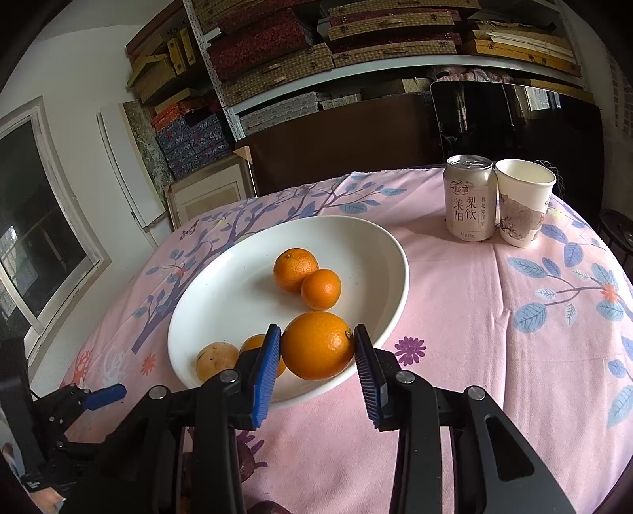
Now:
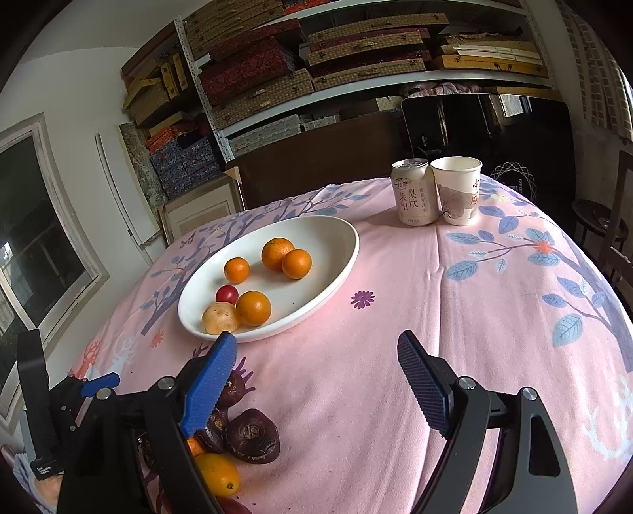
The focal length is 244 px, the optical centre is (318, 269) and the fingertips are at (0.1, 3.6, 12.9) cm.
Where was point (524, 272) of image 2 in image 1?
[593, 327]
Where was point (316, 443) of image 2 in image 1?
out of view
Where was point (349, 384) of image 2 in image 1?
[390, 477]
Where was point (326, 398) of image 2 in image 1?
[360, 491]
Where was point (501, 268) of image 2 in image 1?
[570, 319]
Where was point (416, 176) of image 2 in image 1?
[479, 182]
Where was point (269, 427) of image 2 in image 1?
out of view
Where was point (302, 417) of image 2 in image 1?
[328, 509]
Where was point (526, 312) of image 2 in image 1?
[592, 385]
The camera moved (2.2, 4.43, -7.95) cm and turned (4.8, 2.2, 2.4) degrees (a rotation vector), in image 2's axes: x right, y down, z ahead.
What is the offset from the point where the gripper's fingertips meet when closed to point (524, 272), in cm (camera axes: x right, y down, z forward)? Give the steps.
Same point in image 1: (593, 327)
Lens distortion: too large to triangulate
Depth ~ 18.1 cm
Right of the camera ~ 20.7 cm
Down from the camera ~ 0.3 cm
Offset = (right, down, depth) - fingertips = (20.7, 0.3, 18.1) - (0.1, 3.6, 12.9) = (20.6, -3.3, 5.2) cm
Would closing now pinch that exact spot? no
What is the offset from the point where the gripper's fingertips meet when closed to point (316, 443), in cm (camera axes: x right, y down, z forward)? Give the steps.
Same point in image 1: out of view, so can't triangulate
Depth ~ 14.2 cm
Right of the camera ~ -0.1 cm
Down from the camera ~ 12.4 cm
Offset = (right, down, depth) - fingertips = (-0.1, 12.4, 14.2) - (0.1, 3.6, 12.9) = (-0.2, 8.8, 1.3) cm
Would closing now pinch that exact spot? no
